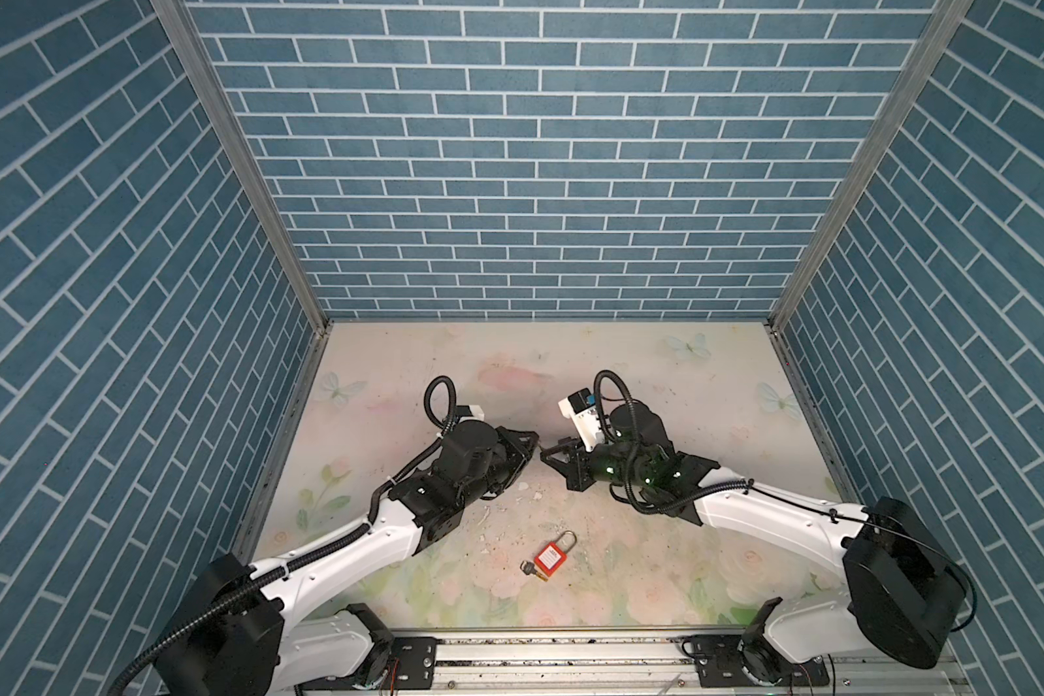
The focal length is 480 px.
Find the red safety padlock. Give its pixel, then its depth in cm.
(549, 561), 83.8 cm
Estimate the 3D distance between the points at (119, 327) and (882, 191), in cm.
129.1
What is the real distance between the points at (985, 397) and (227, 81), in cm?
130.9
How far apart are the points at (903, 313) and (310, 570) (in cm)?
100.6
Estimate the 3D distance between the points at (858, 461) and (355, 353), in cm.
113.5
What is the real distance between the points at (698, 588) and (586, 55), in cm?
92.3
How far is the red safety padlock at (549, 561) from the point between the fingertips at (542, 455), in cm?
19.1
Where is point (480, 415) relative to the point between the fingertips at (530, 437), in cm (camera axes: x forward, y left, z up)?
-3.4, 8.2, 4.1
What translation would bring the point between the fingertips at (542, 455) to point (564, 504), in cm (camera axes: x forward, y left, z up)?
11.7, -4.5, -11.5
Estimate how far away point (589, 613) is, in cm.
80.3
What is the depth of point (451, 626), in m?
0.790
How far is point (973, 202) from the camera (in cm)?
72.3
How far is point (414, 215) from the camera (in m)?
1.035
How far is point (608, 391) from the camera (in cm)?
110.2
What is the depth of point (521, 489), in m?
0.941
